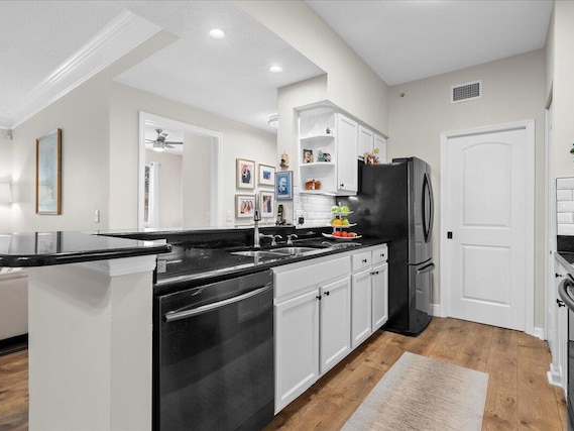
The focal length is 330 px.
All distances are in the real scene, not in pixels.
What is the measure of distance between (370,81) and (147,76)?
236cm

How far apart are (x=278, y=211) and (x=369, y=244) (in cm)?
88

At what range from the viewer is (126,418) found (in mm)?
1009

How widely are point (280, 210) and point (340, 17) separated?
68.2 inches

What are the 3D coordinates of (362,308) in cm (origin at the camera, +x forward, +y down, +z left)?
(265, 75, -61)

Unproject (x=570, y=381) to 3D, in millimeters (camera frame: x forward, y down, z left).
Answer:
(1486, 746, -1278)

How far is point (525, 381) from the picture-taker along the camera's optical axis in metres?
2.30

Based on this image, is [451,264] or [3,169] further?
[3,169]

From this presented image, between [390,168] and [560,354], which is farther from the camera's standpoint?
[390,168]

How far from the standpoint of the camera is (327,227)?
351cm

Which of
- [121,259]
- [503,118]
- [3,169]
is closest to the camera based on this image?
[121,259]

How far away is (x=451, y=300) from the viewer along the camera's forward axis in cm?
372

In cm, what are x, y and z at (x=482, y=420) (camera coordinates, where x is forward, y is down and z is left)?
(185, 115, -110)

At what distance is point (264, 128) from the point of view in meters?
3.52

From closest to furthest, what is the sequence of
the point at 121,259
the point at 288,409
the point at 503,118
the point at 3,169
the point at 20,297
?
the point at 121,259 < the point at 288,409 < the point at 20,297 < the point at 503,118 < the point at 3,169

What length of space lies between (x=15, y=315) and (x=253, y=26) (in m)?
3.12

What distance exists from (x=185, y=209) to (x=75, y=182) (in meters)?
1.16

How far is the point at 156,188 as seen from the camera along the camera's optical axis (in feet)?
11.0

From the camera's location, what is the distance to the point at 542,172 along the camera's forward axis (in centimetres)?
321

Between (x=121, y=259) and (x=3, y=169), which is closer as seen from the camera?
(x=121, y=259)

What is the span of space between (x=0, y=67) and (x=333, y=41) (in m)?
3.57

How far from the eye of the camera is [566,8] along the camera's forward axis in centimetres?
231

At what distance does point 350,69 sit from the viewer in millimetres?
3265
